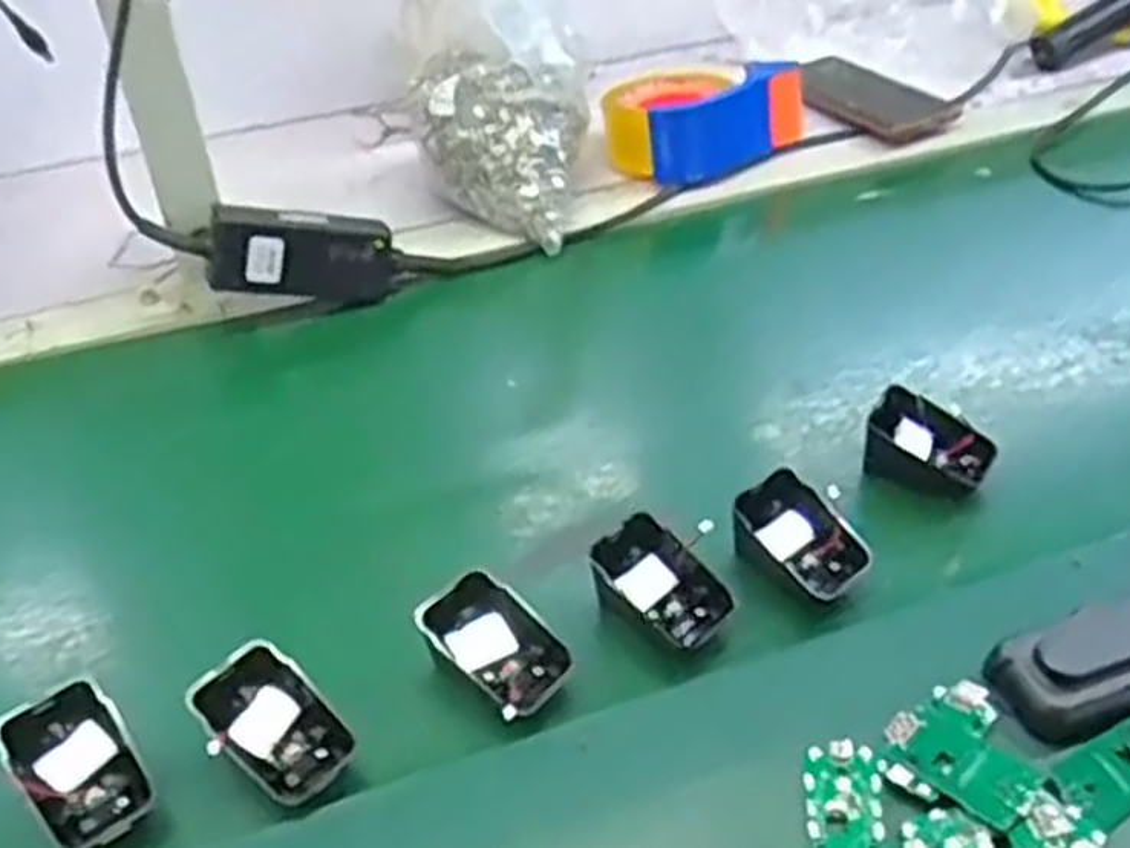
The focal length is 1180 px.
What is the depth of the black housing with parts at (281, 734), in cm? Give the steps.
Edge pixels: (218, 666), (323, 792)
Real span ≈ 7.1 cm
Span in the image = √((323 - 218)² + (792 - 666)²) = 164 px
Depth = focal length · real span / span in the image = 1180 · 7.1 / 164 = 51.1 cm
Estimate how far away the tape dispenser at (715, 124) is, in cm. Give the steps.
Edge pixels: (605, 135), (804, 112)
Real span ≈ 15.9 cm
Span in the image = √((804 - 605)² + (135 - 112)²) = 200 px
Depth = focal length · real span / span in the image = 1180 · 15.9 / 200 = 93.8 cm
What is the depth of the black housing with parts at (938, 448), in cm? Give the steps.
Edge pixels: (868, 419), (982, 482)
Real span ≈ 7.2 cm
Span in the image = √((982 - 868)² + (482 - 419)²) = 130 px
Depth = focal length · real span / span in the image = 1180 · 7.2 / 130 = 65.4 cm
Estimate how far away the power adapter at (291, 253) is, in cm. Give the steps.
Edge pixels: (210, 246), (396, 266)
Real span ≈ 12.3 cm
Span in the image = √((396 - 210)² + (266 - 246)²) = 187 px
Depth = focal length · real span / span in the image = 1180 · 12.3 / 187 = 77.6 cm
